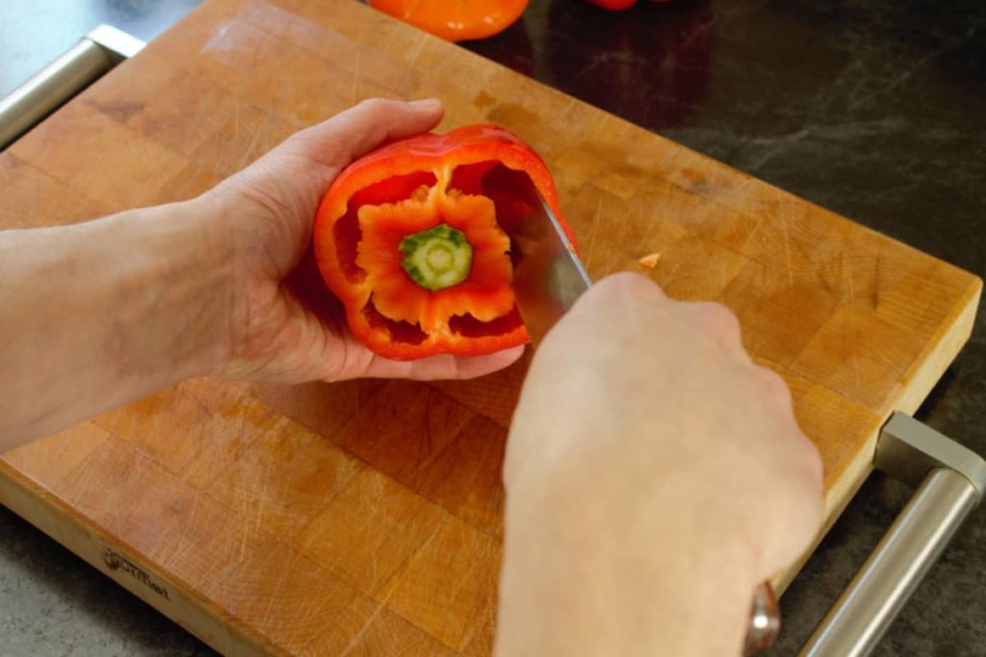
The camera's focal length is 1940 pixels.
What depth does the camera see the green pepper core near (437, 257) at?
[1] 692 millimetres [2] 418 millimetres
1
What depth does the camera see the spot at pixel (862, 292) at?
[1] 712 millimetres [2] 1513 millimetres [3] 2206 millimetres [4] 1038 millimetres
1
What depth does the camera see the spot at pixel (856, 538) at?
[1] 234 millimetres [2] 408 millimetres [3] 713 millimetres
3
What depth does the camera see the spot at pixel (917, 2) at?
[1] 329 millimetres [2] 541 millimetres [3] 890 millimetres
3
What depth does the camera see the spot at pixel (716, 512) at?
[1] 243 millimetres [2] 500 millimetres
2
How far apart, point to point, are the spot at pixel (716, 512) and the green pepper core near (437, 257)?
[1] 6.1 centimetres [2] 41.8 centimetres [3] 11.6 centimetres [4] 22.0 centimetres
4
